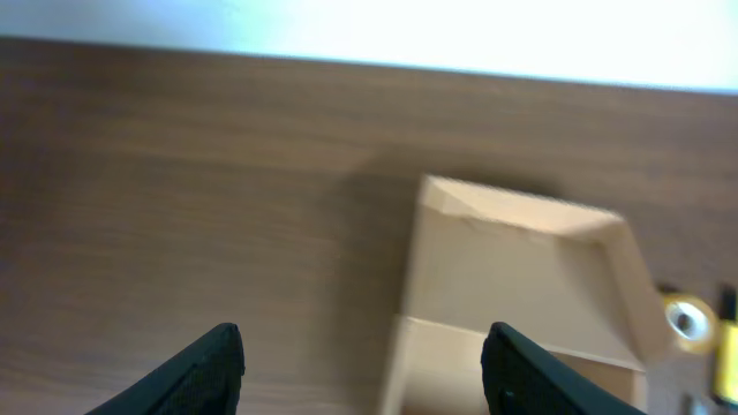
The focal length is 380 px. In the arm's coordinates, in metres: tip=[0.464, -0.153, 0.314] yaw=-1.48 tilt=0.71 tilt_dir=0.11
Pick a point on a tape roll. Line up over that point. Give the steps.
Tape roll: pixel (690, 315)
Where the gripper would land: (372, 314)
Gap right in the image ≈ 0.330 m
Gap up in the image ≈ 0.003 m
Image right, in the arm's axes = (cos(yaw), sin(yaw)) = (cos(-1.48), sin(-1.48)) = (0.091, -0.996)
Image up, in the arm's axes = (-sin(yaw), cos(yaw)) = (0.996, 0.091)
Move = gap right × image right + gap up × image up = 0.330 × (0.091, -0.996) + 0.003 × (0.996, 0.091) = (0.033, -0.328) m
Target = tip + move = (0.464, -0.153) + (0.033, -0.328) = (0.497, -0.481) m
Distance to move = √(0.033² + (-0.328)²) = 0.330 m
Lined up before moving (within 0.02 m)? 0.330 ≥ 0.02, so no
